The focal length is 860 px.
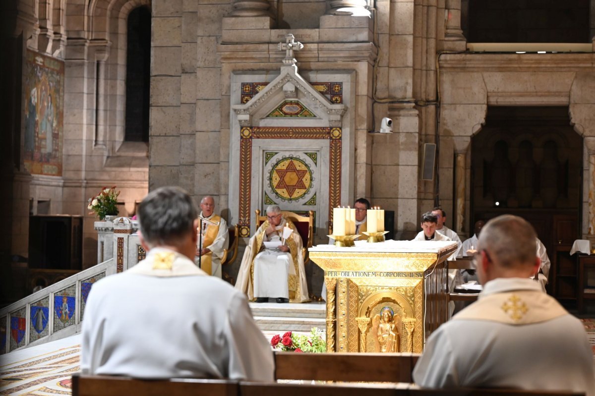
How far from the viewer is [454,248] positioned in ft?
23.3

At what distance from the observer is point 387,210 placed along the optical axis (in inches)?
458

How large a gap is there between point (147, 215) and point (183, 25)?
10056 millimetres

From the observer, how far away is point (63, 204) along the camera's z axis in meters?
17.0

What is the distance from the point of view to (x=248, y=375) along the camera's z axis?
101 inches

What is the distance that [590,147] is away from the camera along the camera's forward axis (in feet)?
38.8

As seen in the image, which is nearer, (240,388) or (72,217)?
(240,388)

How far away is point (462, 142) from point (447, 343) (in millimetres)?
10011

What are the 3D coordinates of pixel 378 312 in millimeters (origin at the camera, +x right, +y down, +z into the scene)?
(511, 730, 5453)

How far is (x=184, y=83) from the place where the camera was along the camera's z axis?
12.2 meters

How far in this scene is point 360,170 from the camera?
1128 cm

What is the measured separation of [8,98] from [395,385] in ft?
4.50

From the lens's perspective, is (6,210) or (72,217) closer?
(6,210)

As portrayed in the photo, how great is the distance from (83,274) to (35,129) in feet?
18.1

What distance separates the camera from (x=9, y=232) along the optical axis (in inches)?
60.7

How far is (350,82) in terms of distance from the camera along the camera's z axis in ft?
36.8

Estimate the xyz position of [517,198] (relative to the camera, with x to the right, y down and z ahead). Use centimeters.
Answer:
(376, 2, 1467)

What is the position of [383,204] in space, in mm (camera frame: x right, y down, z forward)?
(1173, 95, 11711)

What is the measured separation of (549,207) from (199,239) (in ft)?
23.0

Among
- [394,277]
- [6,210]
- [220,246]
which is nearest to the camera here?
[6,210]

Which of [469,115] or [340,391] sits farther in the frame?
[469,115]

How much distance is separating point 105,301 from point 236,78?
9117 millimetres

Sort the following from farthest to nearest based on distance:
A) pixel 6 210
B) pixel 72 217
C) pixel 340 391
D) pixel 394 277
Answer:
1. pixel 72 217
2. pixel 394 277
3. pixel 340 391
4. pixel 6 210
